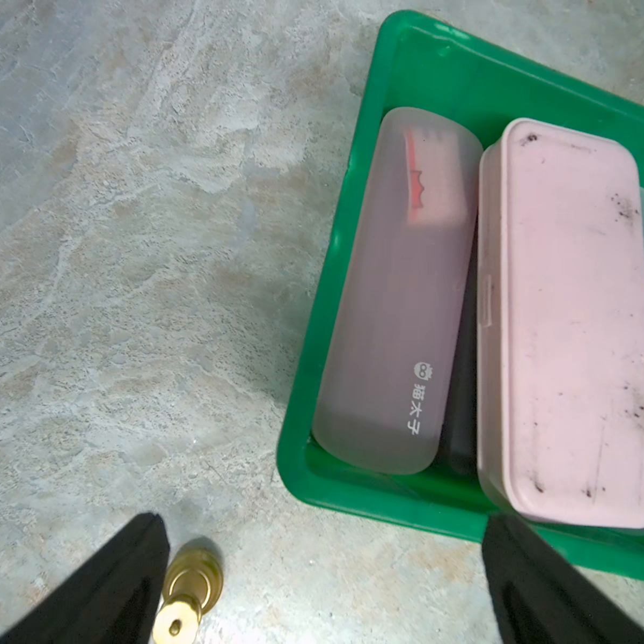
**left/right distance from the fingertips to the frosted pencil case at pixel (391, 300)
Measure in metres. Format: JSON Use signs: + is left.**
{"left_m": -0.038}

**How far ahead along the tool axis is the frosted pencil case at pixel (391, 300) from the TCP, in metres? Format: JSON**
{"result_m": 0.131}

